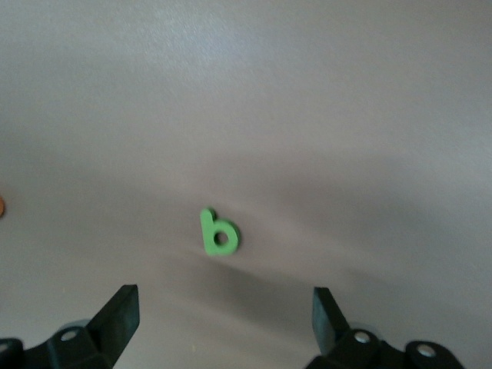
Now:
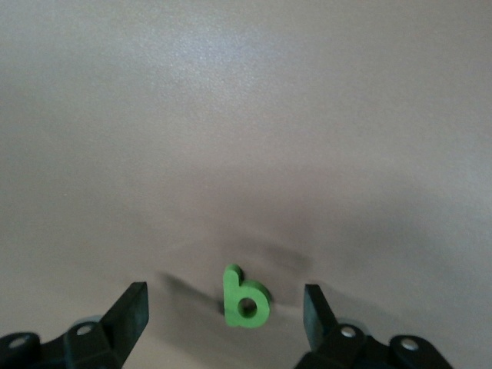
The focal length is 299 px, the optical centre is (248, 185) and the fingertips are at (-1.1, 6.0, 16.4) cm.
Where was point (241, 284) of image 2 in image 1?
[214, 221]
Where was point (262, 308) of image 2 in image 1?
[232, 239]
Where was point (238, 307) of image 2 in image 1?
[214, 239]
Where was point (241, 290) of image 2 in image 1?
[215, 225]
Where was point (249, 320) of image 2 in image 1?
[223, 248]
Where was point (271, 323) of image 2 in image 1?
[243, 255]
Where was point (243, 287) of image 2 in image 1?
[216, 223]
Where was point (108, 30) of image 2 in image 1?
[94, 28]
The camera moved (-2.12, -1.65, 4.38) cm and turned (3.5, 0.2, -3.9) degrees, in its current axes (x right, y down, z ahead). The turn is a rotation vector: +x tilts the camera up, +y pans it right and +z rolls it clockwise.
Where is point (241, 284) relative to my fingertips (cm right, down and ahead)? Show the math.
Match in image 1: (214, 221)
Lens distortion: small
With the camera's turn undone = (214, 221) rotated by (-3.5, -0.2, 3.9) degrees = (210, 237)
Parallax in y = 237 - 284 = -47 px
Pixels from centre = 237 - 185 = 52 px
Depth = (focal length * move down - pixels from centre * move ahead) / parallax = (299 * (-1.65) - 52 * 4.38) / (-47) = (-493.35 - 227.76) / (-47) = -721.11 / (-47) = 15.3 cm
Right of the camera = (x - centre x) * depth / focal length = (241 - 248) * 15.3 / 299 = -0.4 cm
Down from the camera = (y - centre y) * depth / focal length = (284 - 185) * 15.3 / 299 = 5.1 cm
Offset = (right, down, depth) - fingertips = (-0.4, 5.1, 15.3) - (-1.1, 6.0, 16.4) = (0.7, -0.9, -1.1) cm
If I closed now, would that point be between the fingertips? yes
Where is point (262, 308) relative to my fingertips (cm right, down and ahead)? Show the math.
Match in image 1: (232, 239)
Lens distortion: small
With the camera's turn undone = (232, 239) rotated by (-3.5, -0.2, 3.9) degrees = (226, 257)
Parallax in y = 257 - 308 = -51 px
Pixels from centre = 257 - 185 = 72 px
Depth = (focal length * move down - pixels from centre * move ahead) / parallax = (299 * (-1.65) - 72 * 4.38) / (-51) = (-493.35 - 315.36) / (-51) = -808.71 / (-51) = 15.9 cm
Right of the camera = (x - centre x) * depth / focal length = (262 - 248) * 15.9 / 299 = 0.7 cm
Down from the camera = (y - centre y) * depth / focal length = (308 - 185) * 15.9 / 299 = 6.5 cm
Offset = (right, down, depth) - fingertips = (0.7, 6.5, 15.9) - (-1.1, 6.0, 16.4) = (1.8, 0.5, -0.5) cm
If I closed now, would that point be between the fingertips? yes
